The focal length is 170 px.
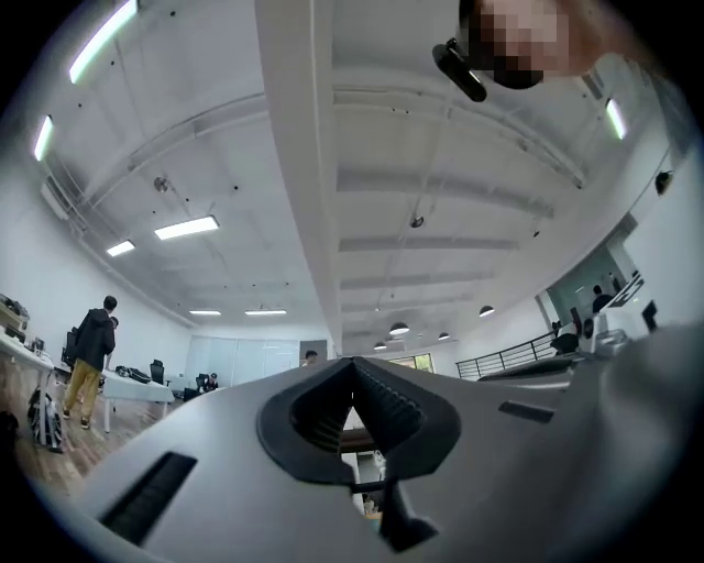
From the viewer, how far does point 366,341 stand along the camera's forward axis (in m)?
7.906

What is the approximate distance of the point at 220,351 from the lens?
4768 millimetres

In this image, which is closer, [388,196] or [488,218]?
[388,196]

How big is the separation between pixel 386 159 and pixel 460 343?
9.480m

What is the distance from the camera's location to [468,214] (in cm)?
310.7

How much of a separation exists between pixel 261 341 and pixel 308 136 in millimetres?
6063

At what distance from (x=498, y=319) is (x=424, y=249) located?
5515 millimetres

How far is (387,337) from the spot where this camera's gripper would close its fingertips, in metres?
8.416

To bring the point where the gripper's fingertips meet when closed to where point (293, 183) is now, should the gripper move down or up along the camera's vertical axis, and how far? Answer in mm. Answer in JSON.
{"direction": "up", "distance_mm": 612}

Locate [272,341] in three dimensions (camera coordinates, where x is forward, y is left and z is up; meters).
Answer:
(5.207, 2.702, -2.147)

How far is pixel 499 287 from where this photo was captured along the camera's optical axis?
545.4 cm

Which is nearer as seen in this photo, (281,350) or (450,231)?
(450,231)

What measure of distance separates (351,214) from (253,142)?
1.986 metres

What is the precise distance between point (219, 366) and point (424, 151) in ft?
25.938

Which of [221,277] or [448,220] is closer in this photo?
[448,220]

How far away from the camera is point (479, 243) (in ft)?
12.704

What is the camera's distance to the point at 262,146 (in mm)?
1739

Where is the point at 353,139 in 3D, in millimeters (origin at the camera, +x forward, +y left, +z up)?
(1842, -32, 1868)

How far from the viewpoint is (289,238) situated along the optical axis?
330.1 cm

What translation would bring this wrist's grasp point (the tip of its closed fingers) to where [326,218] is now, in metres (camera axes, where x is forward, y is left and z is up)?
(1.061, 0.191, 0.497)

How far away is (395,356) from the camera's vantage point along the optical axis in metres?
7.726

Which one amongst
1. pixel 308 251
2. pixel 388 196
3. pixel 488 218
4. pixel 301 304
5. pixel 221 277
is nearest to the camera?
pixel 308 251

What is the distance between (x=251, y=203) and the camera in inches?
97.65

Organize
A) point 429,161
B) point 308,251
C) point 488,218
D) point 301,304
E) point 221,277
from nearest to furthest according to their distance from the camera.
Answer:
point 308,251 < point 429,161 < point 488,218 < point 221,277 < point 301,304

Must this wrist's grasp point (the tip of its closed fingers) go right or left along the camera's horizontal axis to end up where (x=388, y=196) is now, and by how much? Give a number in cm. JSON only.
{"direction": "right", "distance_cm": 65.0}

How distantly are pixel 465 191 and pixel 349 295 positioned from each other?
166.62 inches

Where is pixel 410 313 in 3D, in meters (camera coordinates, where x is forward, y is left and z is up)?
(6.925, -2.585, -1.526)
